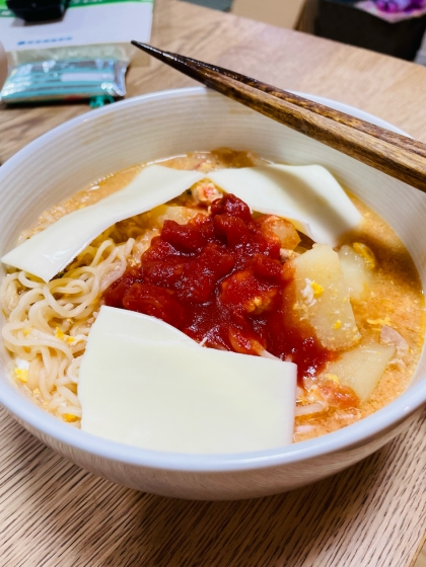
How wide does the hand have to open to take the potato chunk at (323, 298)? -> 1.0 in.
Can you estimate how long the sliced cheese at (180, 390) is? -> 3.1 in.
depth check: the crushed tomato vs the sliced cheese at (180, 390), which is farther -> The crushed tomato.
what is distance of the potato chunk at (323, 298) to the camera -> 12.2 in.
